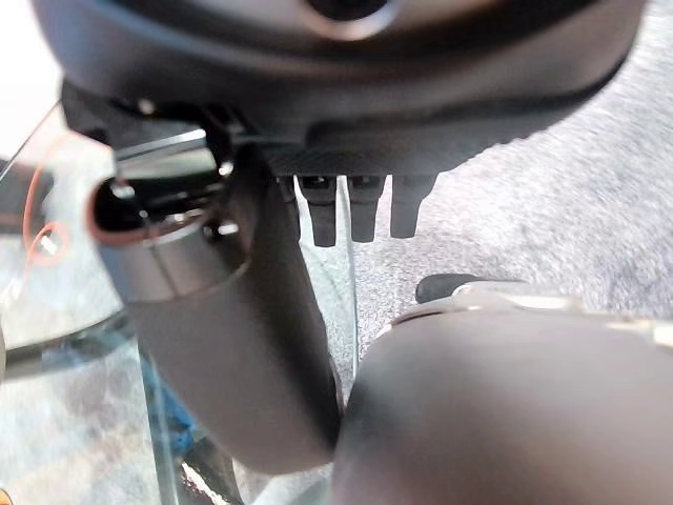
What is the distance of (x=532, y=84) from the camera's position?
0.155 ft

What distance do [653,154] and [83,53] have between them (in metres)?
0.699

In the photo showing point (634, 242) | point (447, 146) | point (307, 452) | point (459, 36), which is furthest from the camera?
point (634, 242)

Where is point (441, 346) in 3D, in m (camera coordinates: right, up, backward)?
(0.030, -0.024, -0.089)

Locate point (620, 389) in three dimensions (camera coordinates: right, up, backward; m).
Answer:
(0.066, -0.029, -0.072)

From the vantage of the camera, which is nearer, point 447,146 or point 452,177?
point 447,146

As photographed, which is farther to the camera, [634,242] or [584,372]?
[634,242]

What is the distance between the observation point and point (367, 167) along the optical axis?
79 mm

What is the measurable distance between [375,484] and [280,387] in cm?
2.7

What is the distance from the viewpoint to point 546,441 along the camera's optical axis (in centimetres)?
6.3

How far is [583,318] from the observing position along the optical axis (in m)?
0.104

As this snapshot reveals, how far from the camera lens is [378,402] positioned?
0.354 ft

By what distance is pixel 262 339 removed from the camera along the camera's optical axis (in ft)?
0.200

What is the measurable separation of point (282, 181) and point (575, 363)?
98 mm

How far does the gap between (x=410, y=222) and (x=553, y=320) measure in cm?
5.6

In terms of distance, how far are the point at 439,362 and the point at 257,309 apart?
0.055 m

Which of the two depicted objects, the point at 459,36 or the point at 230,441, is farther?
the point at 230,441

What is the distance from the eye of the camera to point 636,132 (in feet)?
1.611

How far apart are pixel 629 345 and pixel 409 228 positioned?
74mm

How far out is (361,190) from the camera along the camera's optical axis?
0.400 ft

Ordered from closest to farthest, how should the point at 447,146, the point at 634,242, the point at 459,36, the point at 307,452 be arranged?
1. the point at 459,36
2. the point at 447,146
3. the point at 307,452
4. the point at 634,242

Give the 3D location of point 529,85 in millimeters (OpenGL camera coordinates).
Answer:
(29, 26, -47)

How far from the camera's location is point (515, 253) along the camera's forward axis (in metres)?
0.533
